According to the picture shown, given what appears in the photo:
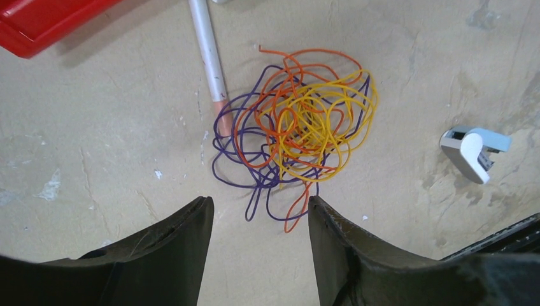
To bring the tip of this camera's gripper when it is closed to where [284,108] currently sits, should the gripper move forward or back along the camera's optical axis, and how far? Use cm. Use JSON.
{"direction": "forward", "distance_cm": 8.5}

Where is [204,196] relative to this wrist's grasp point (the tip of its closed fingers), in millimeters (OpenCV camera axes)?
(-57, 13, 107)

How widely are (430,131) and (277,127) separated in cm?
16.8

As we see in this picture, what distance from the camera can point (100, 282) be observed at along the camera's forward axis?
0.051 m

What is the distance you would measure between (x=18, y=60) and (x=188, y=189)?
0.160 meters

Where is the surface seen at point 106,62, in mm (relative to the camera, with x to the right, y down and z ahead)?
(-134, -74, 216)

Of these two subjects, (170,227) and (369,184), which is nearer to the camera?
(170,227)

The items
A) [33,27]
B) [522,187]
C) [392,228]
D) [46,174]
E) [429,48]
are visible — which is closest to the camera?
[33,27]

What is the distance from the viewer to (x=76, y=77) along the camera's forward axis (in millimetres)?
214

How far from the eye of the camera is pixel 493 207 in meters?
0.323

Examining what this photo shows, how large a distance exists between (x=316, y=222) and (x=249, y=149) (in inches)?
5.55

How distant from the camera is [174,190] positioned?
0.249 m

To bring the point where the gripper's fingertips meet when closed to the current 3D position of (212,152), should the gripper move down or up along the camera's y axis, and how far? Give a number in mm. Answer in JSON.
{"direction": "up", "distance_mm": 28}

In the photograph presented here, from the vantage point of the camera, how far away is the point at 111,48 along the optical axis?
214 mm

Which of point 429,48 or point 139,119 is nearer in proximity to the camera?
point 139,119

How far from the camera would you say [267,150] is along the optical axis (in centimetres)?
25.4

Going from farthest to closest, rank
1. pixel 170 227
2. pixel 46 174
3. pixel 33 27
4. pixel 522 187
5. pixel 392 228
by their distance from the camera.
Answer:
pixel 522 187
pixel 392 228
pixel 46 174
pixel 33 27
pixel 170 227

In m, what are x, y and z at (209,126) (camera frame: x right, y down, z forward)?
(-0.057, -0.026, 0.241)

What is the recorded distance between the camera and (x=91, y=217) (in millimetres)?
240

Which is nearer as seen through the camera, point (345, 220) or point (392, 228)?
point (345, 220)

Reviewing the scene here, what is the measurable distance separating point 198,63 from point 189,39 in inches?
0.77

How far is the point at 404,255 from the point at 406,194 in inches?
9.95

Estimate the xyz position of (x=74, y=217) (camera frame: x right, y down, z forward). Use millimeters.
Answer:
(-175, 54, 238)

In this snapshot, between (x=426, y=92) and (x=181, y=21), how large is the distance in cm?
23.9

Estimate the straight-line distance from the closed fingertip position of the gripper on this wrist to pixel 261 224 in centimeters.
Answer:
13.2

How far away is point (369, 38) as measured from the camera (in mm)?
250

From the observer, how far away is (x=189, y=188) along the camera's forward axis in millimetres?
251
